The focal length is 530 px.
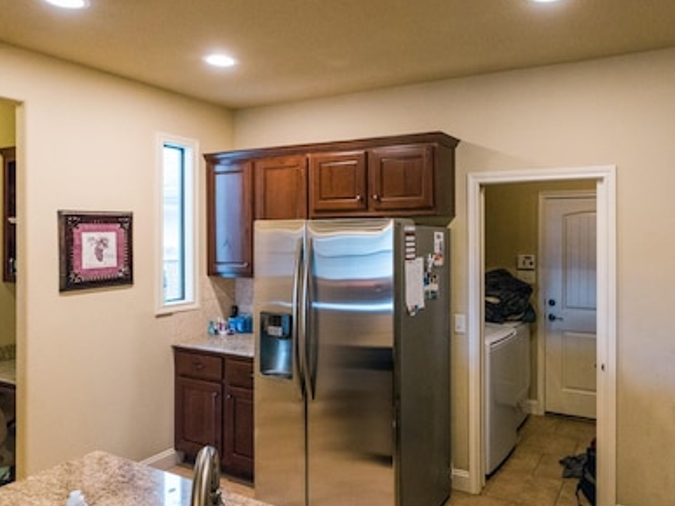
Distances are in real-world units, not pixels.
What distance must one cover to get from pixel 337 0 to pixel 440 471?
2.73 metres

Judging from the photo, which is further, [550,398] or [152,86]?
[550,398]

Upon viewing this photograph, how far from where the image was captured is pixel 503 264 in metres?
5.19

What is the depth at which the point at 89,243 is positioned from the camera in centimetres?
351

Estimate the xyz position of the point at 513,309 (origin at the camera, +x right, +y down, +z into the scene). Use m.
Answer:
(1.59, 0.51, 4.64)

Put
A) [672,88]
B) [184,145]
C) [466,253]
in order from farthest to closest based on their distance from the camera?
[184,145], [466,253], [672,88]

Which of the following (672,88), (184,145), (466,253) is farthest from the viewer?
(184,145)

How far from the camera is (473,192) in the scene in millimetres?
3411

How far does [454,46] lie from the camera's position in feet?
9.56

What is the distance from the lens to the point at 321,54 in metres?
3.13

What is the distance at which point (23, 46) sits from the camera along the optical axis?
3.15m

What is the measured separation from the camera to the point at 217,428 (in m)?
3.83

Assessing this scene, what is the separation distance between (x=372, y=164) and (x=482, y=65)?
0.91 metres

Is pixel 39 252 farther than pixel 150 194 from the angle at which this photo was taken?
No

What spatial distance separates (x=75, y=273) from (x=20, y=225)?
0.40 metres

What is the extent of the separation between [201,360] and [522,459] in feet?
8.25

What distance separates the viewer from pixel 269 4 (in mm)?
2481

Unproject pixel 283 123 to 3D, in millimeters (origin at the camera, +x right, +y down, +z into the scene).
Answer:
(-408, -1022, 4309)

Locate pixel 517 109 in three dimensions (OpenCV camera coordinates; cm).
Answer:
(113, -90, 327)

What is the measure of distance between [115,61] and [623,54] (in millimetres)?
2973

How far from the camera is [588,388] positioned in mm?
4734

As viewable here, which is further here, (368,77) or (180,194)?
(180,194)

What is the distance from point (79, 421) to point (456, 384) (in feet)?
7.82
